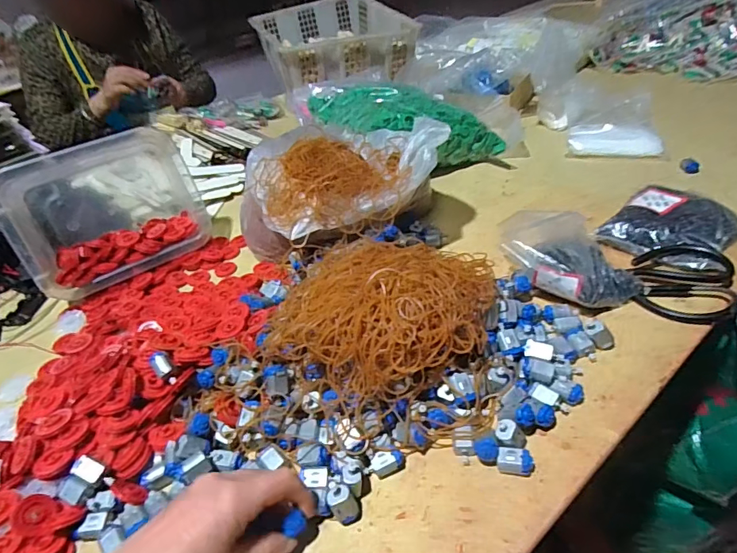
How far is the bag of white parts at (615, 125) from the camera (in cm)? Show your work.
Endpoints: (567, 139), (662, 139)
Physical size ≈ 17.7 cm
Size in the image = 662 − 567 = 95 px
Focal length ≈ 460 px
Depth = focal length × physical size ÷ size in the image = 460 × 17.7 ÷ 95 = 85.7 cm
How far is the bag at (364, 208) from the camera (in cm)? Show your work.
Endpoints: (240, 210), (449, 137)
Physical size ≈ 31.4 cm
Size in the image = √((449 − 240)² + (210 − 137)²) = 221 px
Depth = focal length × physical size ÷ size in the image = 460 × 31.4 ÷ 221 = 65.4 cm
